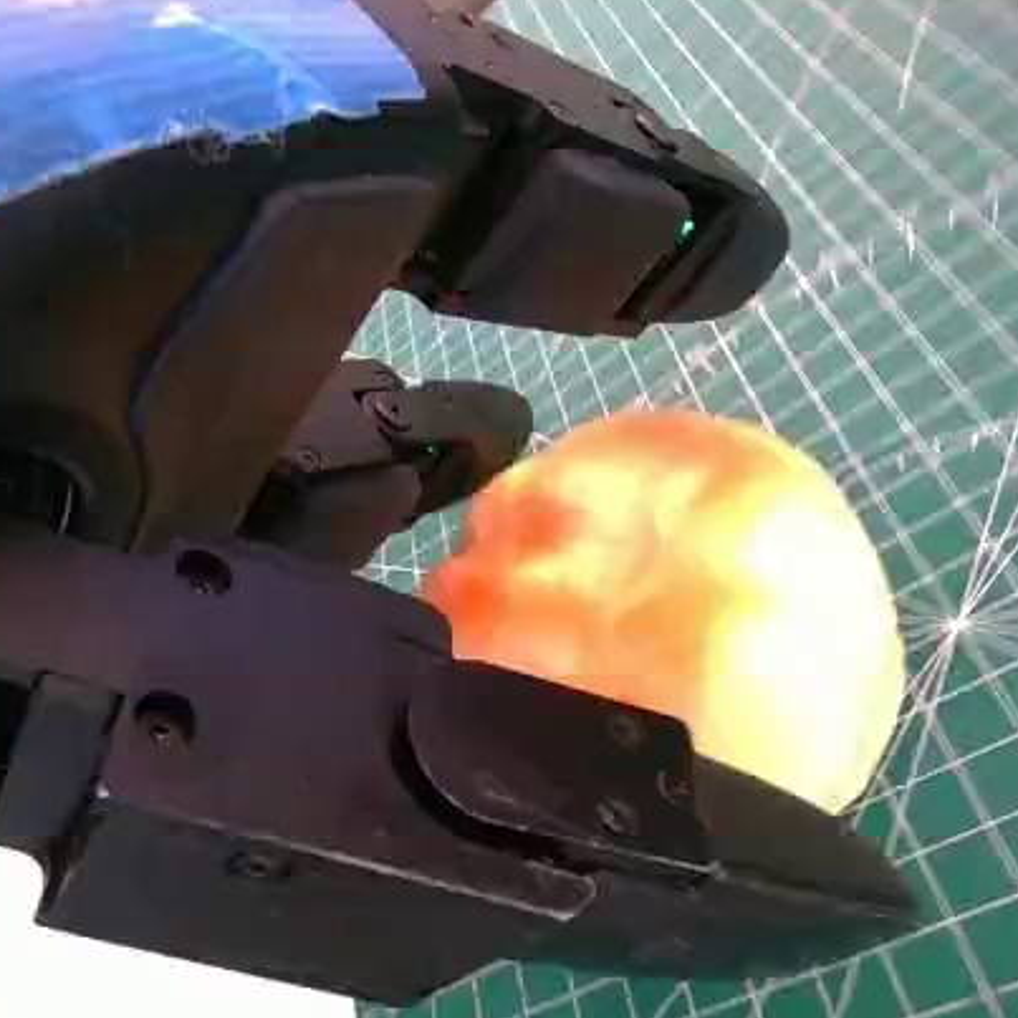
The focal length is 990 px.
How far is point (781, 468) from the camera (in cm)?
13.1
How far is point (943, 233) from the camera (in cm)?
18.1
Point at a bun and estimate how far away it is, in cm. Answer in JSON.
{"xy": [680, 594], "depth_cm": 12.5}
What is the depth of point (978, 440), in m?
0.156
